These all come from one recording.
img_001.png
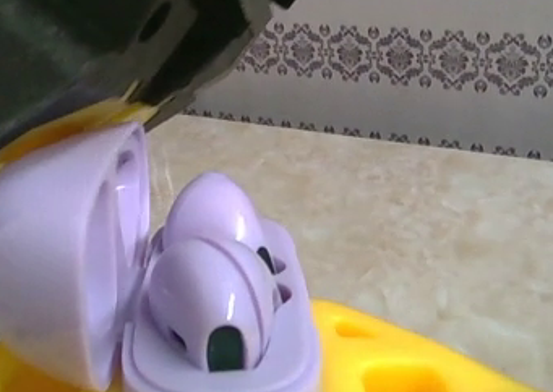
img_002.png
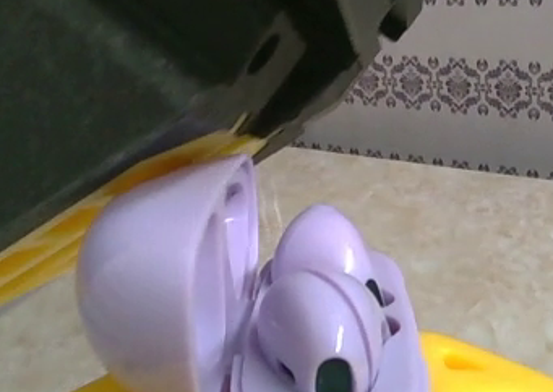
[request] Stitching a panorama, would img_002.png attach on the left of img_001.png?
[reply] yes
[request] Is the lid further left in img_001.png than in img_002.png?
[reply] yes
